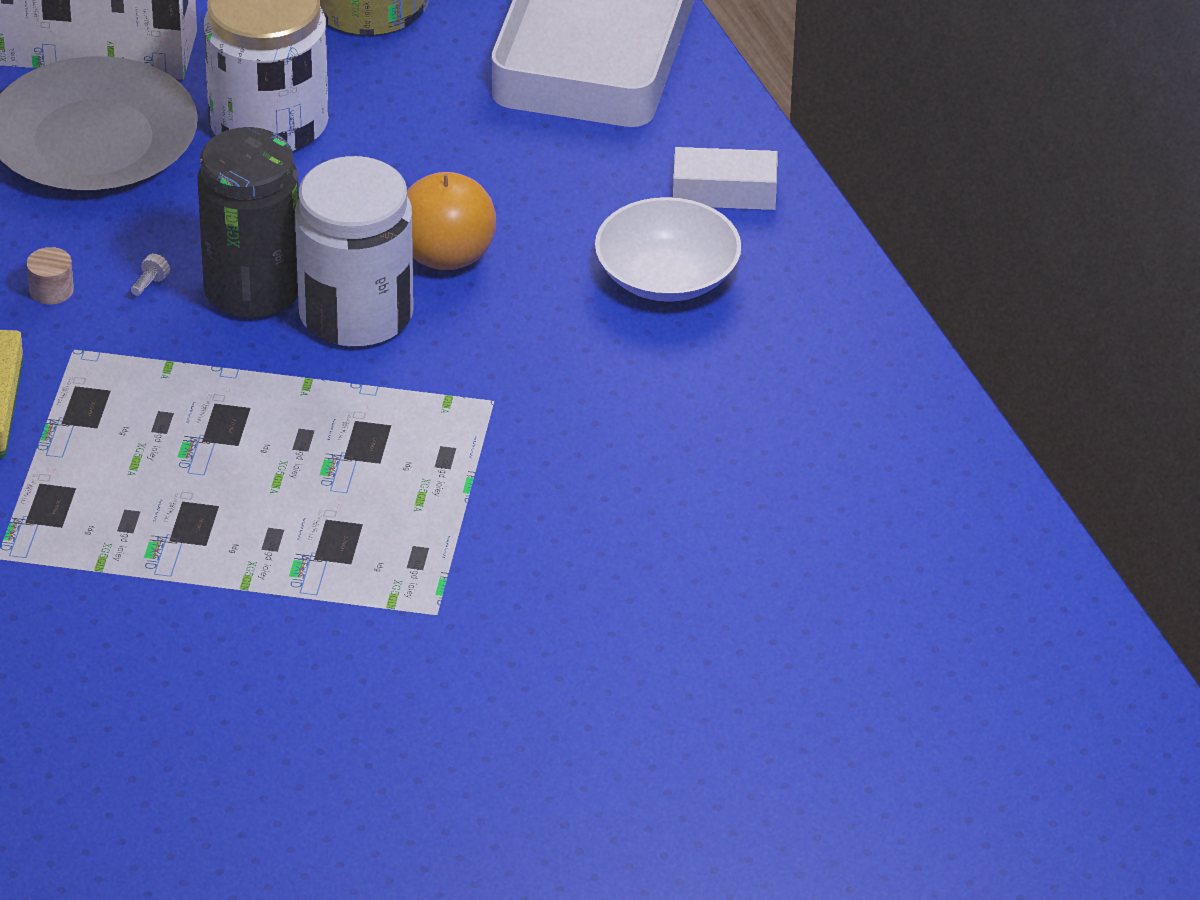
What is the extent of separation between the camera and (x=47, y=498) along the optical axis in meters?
3.168

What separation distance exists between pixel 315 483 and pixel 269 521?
0.047m

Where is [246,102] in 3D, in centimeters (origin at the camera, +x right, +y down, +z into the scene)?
(-25.4, -25.0, 339.3)

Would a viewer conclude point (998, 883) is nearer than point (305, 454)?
Yes

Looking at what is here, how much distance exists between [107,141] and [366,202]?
0.299 metres

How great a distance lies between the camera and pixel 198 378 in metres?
3.257

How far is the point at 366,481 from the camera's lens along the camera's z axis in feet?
10.448

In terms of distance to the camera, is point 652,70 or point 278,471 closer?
point 278,471

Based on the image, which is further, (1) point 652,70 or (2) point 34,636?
(1) point 652,70

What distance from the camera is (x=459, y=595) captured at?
3107 millimetres

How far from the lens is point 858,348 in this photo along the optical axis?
3.289 metres

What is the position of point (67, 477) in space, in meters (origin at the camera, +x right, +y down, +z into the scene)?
(-0.359, 0.019, 3.183)

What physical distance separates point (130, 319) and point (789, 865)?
2.206ft

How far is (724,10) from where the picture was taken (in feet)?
16.484

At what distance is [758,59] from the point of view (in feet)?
16.288

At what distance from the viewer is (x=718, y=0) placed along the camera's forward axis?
503.7 cm

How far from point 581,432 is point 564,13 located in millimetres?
458
